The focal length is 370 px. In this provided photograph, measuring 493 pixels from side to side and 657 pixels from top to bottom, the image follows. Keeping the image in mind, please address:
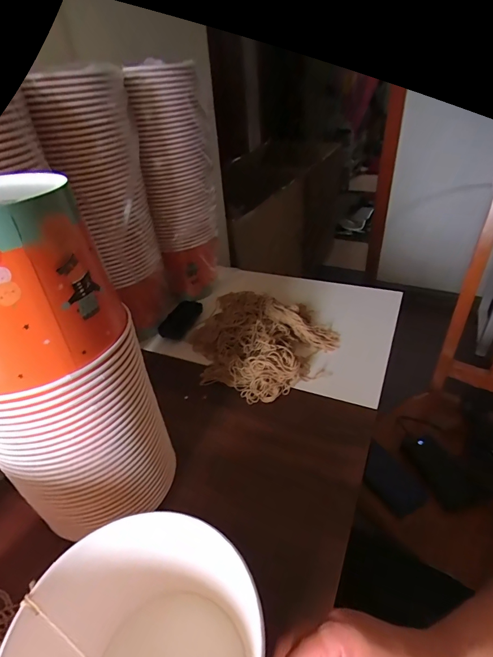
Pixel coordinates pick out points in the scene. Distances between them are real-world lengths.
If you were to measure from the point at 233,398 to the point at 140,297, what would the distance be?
24.4 cm

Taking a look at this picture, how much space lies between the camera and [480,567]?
643mm

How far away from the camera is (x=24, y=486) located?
373 mm

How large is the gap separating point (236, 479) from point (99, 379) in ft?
0.815

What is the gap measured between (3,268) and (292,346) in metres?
0.467

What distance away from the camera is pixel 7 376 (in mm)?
278

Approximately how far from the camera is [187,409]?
0.569 metres

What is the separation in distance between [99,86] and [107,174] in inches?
4.11

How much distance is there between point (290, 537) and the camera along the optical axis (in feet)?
1.398

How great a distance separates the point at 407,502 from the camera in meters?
0.715

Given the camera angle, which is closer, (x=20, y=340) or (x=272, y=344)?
(x=20, y=340)

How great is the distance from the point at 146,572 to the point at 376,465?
0.566 metres

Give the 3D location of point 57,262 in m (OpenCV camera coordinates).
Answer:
(-0.140, -0.049, 0.271)

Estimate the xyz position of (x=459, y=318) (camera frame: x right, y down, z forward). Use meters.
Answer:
(0.526, -0.024, 0.902)

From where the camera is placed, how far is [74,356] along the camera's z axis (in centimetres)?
29.6

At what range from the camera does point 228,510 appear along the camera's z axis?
45.1cm

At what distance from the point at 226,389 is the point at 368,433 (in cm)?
22.3

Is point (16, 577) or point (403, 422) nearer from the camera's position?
point (16, 577)

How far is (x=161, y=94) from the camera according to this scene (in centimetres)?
56.4

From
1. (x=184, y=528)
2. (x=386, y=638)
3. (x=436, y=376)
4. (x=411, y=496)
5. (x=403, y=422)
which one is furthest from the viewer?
(x=436, y=376)

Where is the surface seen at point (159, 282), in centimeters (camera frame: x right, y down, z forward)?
(-16.2, -8.6, 68.4)

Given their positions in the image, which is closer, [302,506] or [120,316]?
[120,316]

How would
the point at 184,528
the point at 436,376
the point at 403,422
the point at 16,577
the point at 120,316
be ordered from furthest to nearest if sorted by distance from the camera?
the point at 436,376 → the point at 403,422 → the point at 16,577 → the point at 120,316 → the point at 184,528
